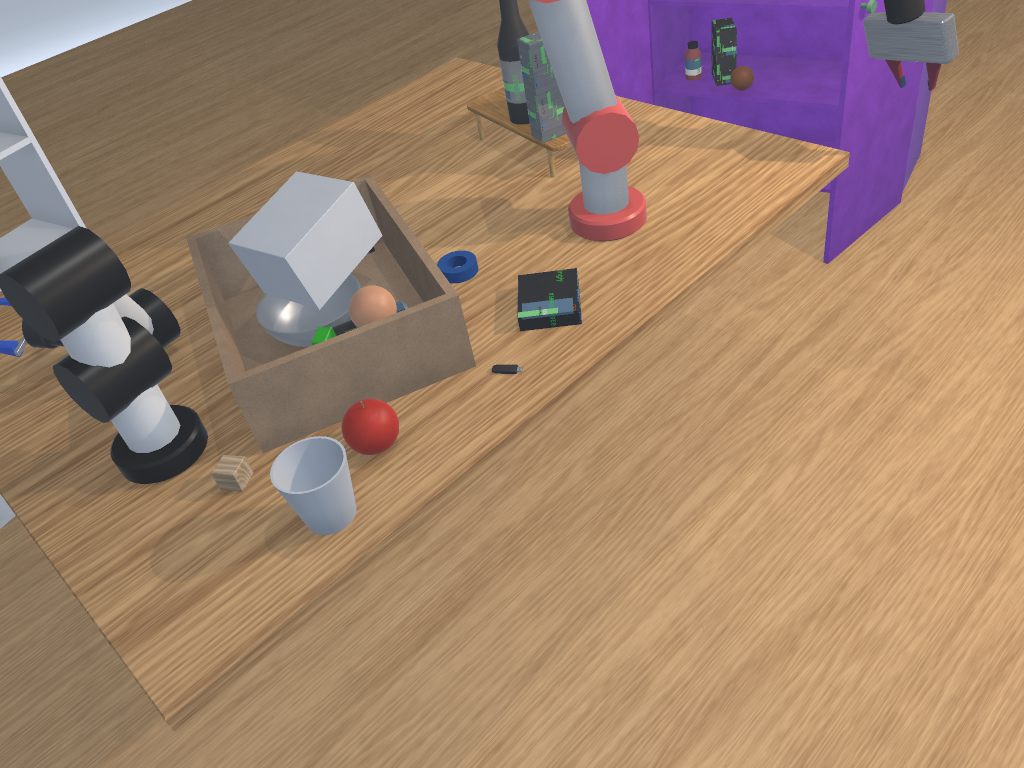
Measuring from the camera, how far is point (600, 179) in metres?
1.290

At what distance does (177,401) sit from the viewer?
120.7 cm

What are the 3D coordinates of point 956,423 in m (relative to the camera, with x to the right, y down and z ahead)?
(0.930, 0.083, 1.790)

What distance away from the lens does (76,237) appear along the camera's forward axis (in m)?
0.924

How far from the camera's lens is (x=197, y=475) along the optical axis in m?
1.087

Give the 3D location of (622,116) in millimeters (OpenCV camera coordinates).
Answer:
(156, -379, 1211)

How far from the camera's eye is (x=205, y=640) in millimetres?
897

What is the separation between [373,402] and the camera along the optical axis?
3.415 ft

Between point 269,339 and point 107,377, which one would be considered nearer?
point 107,377

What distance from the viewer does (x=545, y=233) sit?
4.530 ft

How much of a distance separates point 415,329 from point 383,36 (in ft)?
11.419

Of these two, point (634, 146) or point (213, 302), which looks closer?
point (213, 302)

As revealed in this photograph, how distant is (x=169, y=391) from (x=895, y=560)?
4.214 ft

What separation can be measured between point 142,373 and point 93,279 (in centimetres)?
13.9

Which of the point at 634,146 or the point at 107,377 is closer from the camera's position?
the point at 107,377

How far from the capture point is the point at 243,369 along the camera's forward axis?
1172mm

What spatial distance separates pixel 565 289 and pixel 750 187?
0.399 metres
